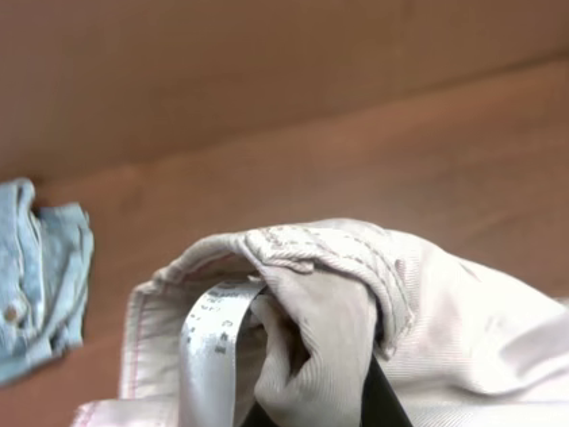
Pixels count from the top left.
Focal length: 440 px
Depth reading at the spot at pixel (x=92, y=170)? Report lengths in millimeters.

682

Depth reading at the spot at pixel (x=154, y=135)? Report lengths in millimeters.

646

Depth reading at the spot at pixel (x=280, y=143)? Report lengths in millimeters.

685

Depth reading at the spot at pixel (x=273, y=115)? Report lengths in millimeters.

669

Depth reading at the spot at pixel (x=14, y=165)? Report lengths in millimeters.

631

